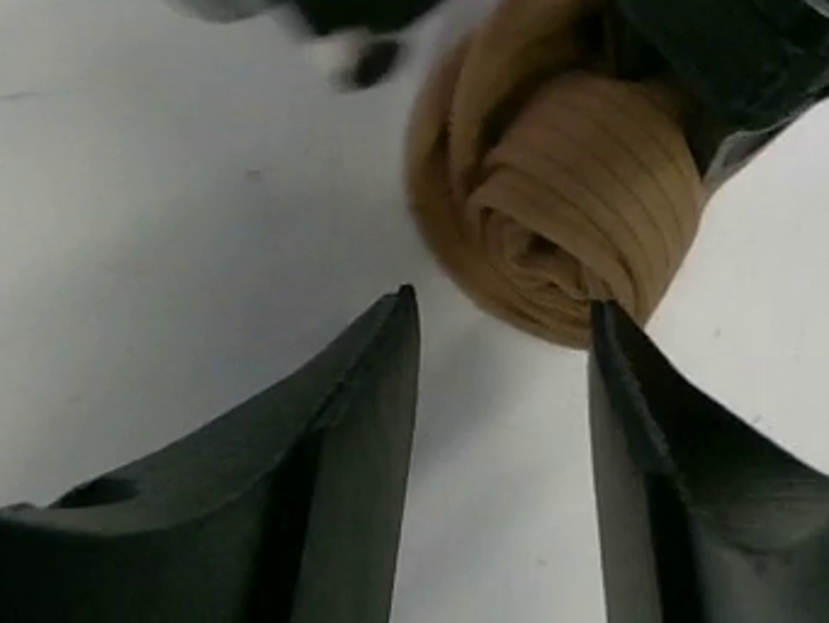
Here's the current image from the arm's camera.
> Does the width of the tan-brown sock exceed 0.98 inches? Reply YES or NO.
YES
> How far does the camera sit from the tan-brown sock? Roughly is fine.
I'd estimate 7 inches.
